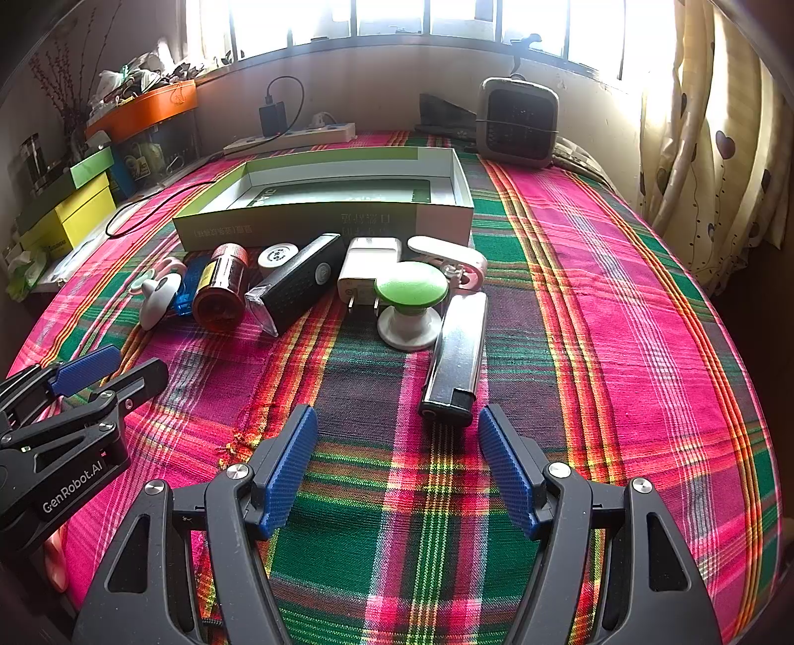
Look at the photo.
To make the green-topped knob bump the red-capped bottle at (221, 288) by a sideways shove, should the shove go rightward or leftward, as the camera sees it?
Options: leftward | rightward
leftward

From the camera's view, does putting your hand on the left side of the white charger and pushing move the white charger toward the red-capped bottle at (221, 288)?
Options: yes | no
no

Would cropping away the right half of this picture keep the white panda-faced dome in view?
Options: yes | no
yes

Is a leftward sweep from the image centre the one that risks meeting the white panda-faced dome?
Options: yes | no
yes

